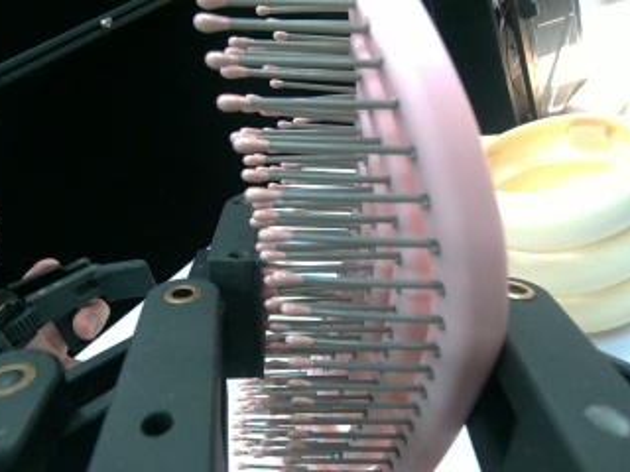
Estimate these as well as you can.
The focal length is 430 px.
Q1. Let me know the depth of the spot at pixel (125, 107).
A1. about 1057 mm

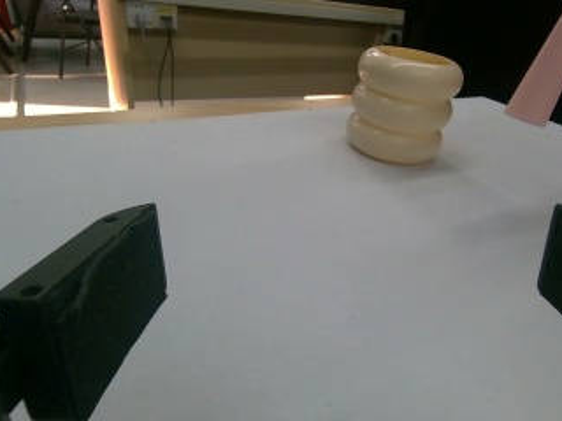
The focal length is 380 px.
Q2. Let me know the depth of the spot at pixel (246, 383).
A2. about 169 mm

